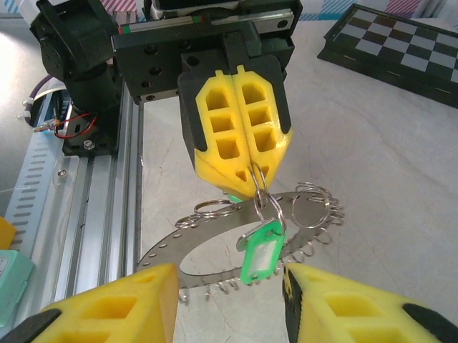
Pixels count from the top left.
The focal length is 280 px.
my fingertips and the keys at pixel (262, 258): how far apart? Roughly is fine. 0.05 m
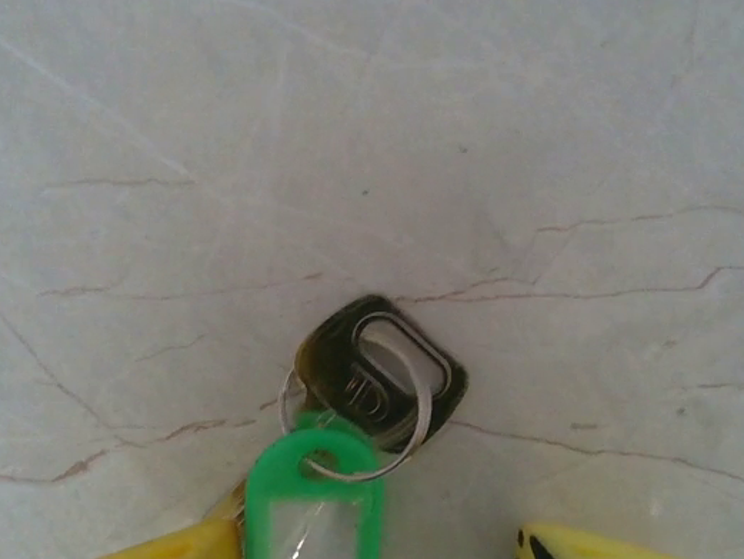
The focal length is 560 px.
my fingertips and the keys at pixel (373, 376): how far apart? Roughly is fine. 0.03 m
